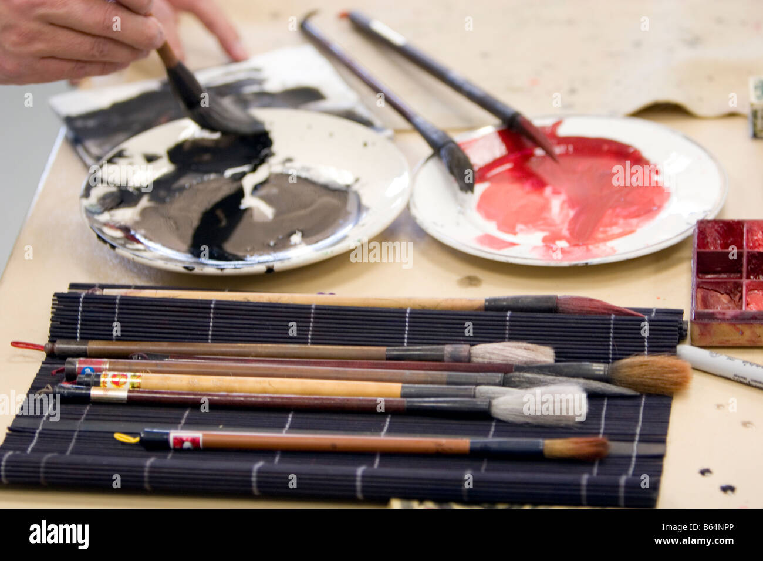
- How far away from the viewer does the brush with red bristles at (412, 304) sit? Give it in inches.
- Roughly 28.1 inches from the viewpoint.
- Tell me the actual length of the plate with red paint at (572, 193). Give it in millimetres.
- It's about 194 millimetres long.
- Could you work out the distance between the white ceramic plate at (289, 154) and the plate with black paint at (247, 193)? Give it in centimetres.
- Around 5.3 centimetres, point to point.
